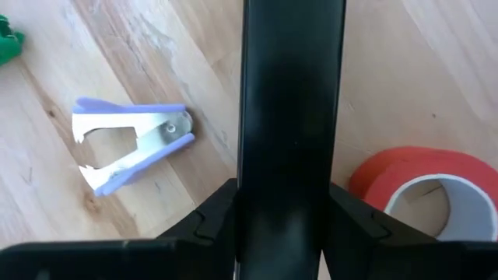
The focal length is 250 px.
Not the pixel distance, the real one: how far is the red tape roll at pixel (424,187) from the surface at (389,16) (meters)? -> I get 0.085 m.
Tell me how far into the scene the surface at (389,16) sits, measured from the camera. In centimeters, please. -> The depth is 12.2 cm.
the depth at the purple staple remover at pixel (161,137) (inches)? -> Maybe 5.0 in.
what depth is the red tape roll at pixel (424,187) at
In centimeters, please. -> Approximately 12.3 cm.
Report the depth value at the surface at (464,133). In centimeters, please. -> Somewhere near 12.0 cm.
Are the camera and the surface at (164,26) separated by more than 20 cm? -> no
